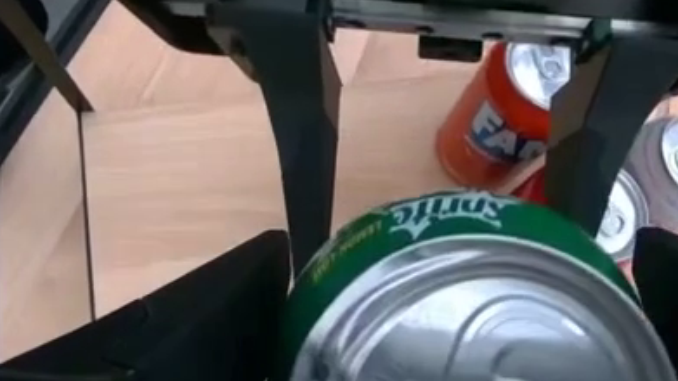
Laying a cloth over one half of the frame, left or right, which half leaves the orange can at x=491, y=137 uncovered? left
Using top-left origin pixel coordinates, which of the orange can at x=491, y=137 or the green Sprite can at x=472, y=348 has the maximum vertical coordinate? the green Sprite can
